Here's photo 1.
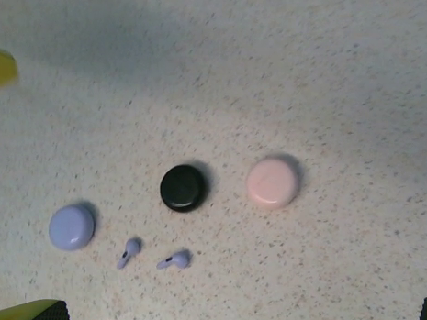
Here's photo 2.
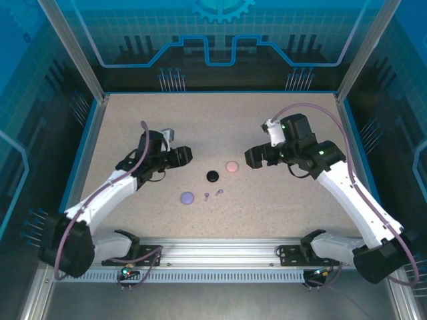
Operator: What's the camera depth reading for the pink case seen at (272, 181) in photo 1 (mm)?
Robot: 327 mm
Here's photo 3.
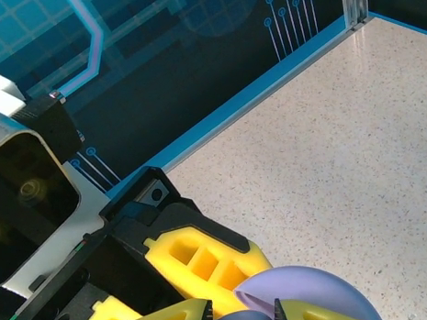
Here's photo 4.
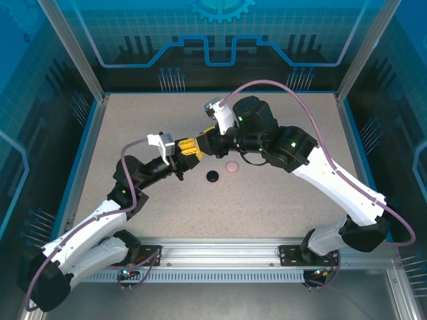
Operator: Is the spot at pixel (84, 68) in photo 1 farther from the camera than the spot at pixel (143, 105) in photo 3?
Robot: no
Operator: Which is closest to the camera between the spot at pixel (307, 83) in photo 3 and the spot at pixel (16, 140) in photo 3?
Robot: the spot at pixel (16, 140) in photo 3
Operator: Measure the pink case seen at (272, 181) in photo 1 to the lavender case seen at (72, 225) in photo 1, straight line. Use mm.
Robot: 216 mm
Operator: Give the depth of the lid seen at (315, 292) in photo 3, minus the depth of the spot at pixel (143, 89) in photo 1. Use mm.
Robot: -340 mm
